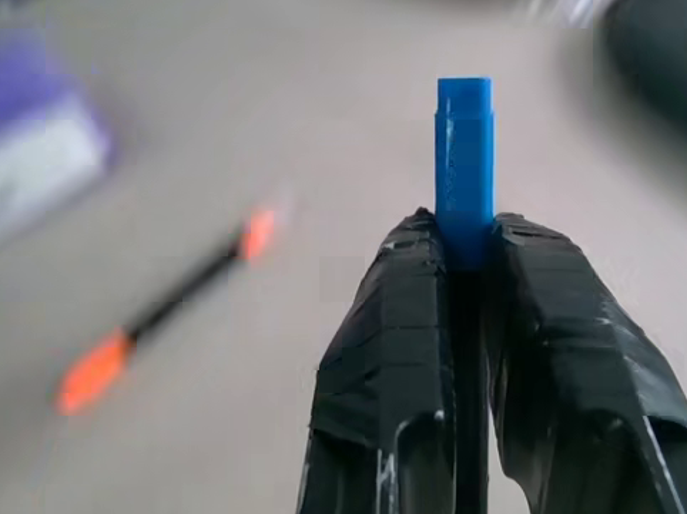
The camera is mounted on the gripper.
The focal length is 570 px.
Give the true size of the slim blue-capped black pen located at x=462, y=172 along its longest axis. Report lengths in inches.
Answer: 1.2 inches end to end.
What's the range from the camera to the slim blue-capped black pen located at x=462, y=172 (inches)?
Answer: The slim blue-capped black pen located at x=462, y=172 sits about 3.6 inches away.
